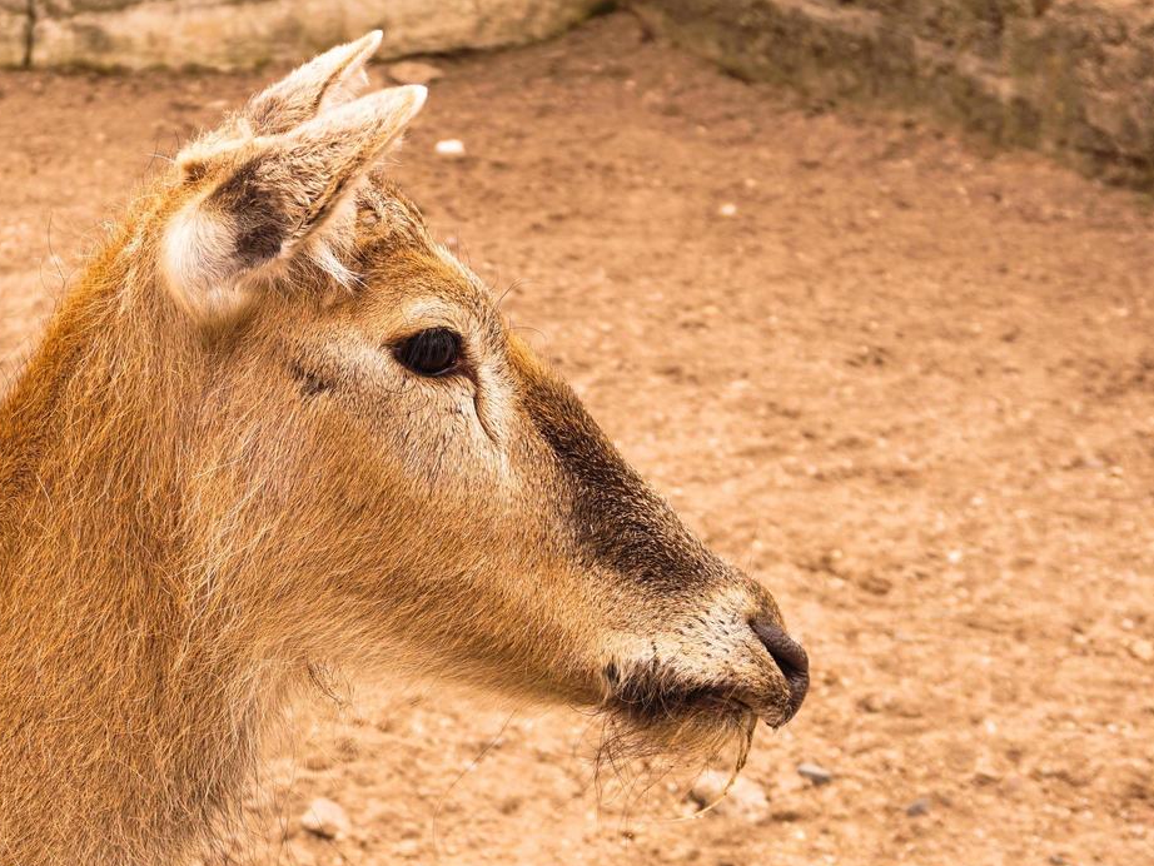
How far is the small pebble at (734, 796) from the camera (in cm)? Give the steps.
Edge pixels: (689, 791), (769, 804)
Real size ≈ 19.1 cm
Apparent size = √((769 - 689)² + (804 - 791)²) = 81 px
Focal length ≈ 2120 px
Distance = focal length · real size / apparent size = 2120 · 19.1 / 81 = 499.9 cm
